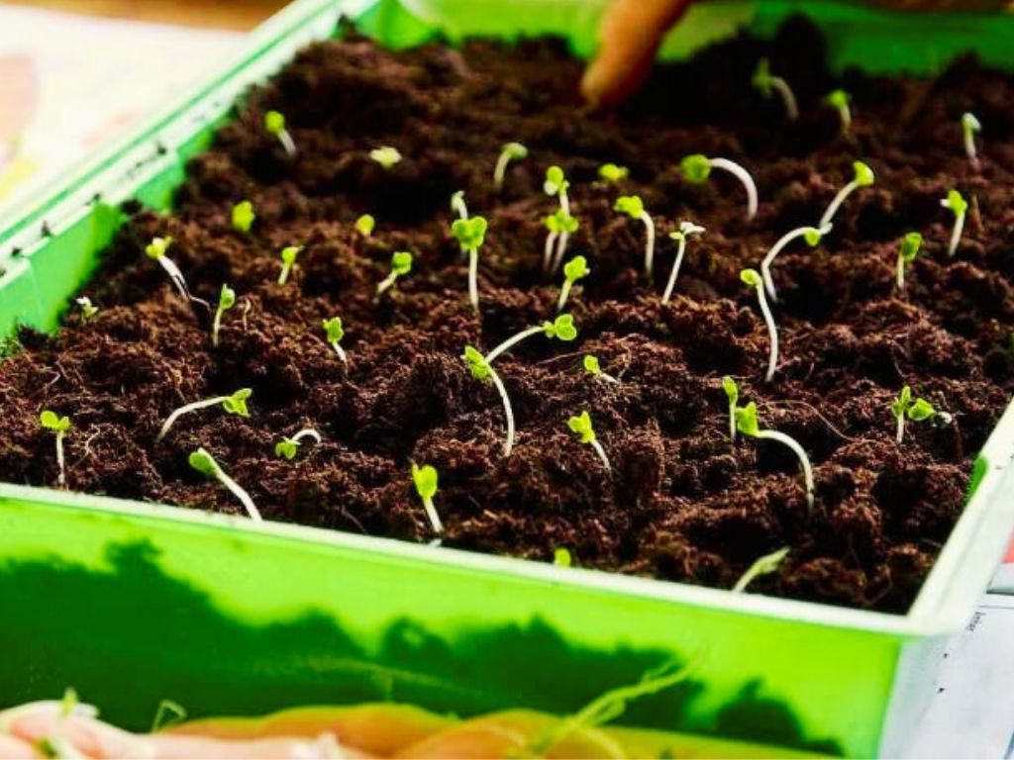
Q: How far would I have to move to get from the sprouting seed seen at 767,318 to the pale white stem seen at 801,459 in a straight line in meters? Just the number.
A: 0.042
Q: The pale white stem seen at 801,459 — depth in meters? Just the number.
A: 0.434
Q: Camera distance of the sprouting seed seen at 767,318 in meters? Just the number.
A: 0.465
